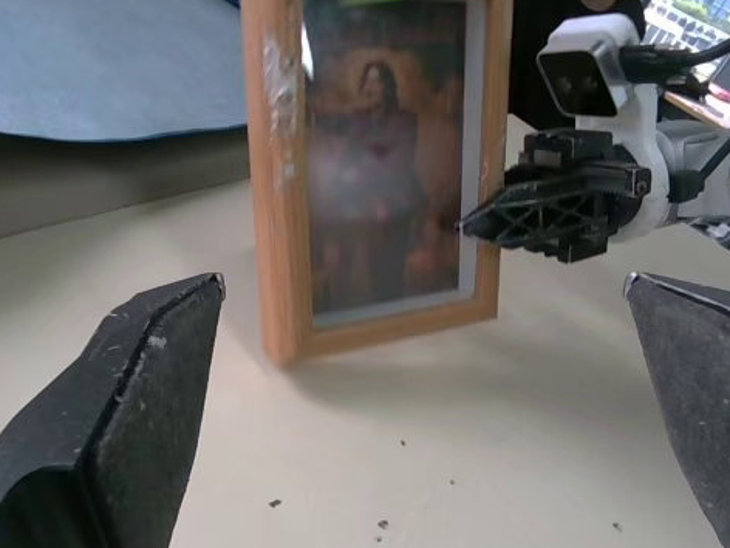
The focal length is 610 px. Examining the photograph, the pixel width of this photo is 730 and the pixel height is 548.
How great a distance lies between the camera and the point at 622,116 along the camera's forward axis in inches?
12.40

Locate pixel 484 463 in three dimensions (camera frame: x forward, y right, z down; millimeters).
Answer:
(280, 55, 87)

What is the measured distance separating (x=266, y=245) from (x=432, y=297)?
0.321ft

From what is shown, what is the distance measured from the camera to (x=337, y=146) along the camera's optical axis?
10.87 inches

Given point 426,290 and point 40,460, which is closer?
point 40,460

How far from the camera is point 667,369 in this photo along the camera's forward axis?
0.291 ft

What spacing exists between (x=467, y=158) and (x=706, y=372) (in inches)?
9.54

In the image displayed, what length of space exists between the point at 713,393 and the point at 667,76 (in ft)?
0.863

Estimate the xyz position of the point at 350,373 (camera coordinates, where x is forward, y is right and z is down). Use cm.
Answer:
(29.5, -0.7, 4.8)

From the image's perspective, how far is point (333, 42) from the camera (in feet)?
0.860

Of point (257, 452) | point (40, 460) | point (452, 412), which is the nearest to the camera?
point (40, 460)

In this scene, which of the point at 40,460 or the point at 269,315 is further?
the point at 269,315

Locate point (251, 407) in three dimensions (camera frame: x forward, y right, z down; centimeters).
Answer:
(25.7, -4.7, 5.6)

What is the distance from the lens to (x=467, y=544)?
240 mm

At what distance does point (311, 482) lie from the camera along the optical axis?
0.238 metres

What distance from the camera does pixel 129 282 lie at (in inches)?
11.14

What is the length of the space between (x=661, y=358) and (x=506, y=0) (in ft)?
0.818

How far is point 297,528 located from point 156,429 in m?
0.164

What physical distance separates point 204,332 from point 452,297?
24.4cm

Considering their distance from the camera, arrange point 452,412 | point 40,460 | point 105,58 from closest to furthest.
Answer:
point 40,460 < point 452,412 < point 105,58

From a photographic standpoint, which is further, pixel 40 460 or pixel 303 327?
pixel 303 327

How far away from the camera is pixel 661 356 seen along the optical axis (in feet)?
0.297

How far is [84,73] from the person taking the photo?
0.369 meters
